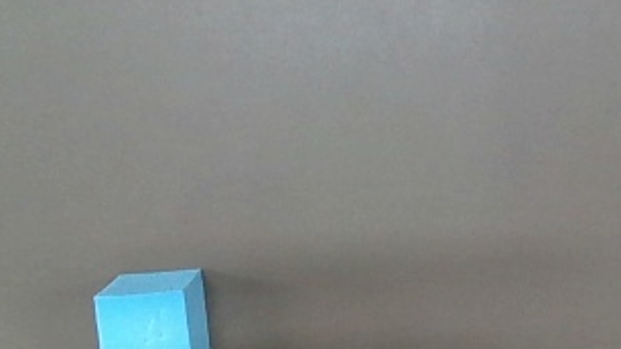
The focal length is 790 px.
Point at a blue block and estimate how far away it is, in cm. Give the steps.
Location: (153, 317)
Endpoints: (99, 331), (206, 322)
Apparent size = √((206 - 99)² + (331 - 322)²) = 107 px
Real size ≈ 7.2 cm
Depth = focal length × real size / apparent size = 790 × 7.2 / 107 = 53.2 cm
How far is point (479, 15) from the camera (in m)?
0.546
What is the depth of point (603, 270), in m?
0.573
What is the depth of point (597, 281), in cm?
57.4
